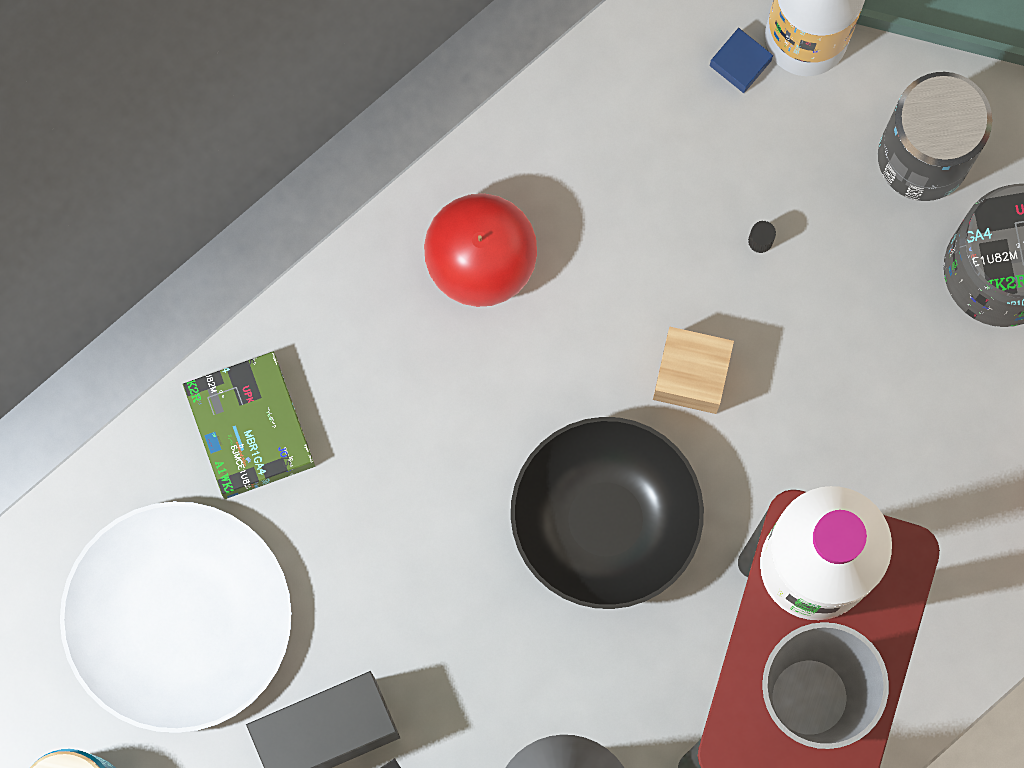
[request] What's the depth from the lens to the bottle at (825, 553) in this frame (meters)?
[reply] I'd say 1.95 metres.
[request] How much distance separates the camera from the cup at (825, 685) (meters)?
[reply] I'd estimate 2.10 metres.
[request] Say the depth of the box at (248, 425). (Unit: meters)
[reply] The camera is 2.38 metres from the box at (248, 425).
